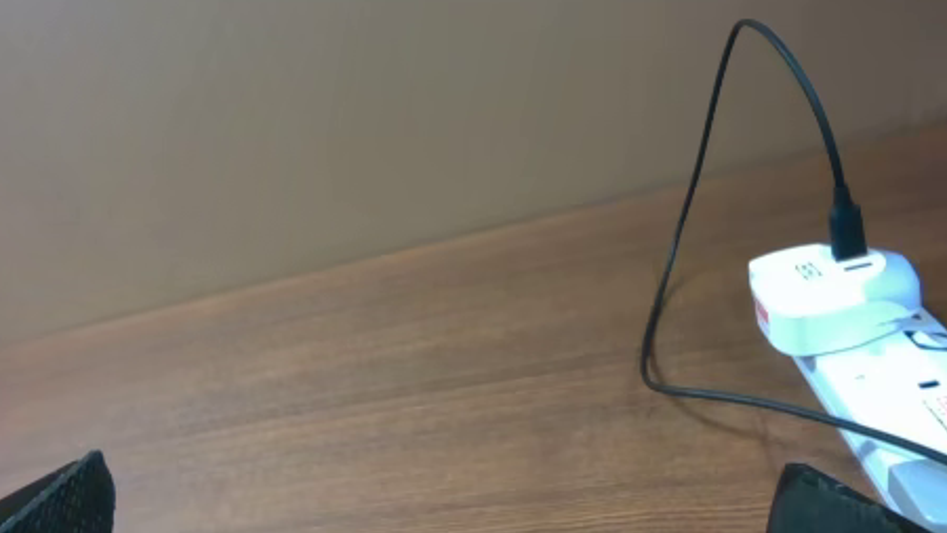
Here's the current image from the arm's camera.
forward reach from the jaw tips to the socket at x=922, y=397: 0.160 meters
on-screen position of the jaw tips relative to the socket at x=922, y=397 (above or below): Below
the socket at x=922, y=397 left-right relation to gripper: Right
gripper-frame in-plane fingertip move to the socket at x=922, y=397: Right 0.200 meters, down 0.104 meters
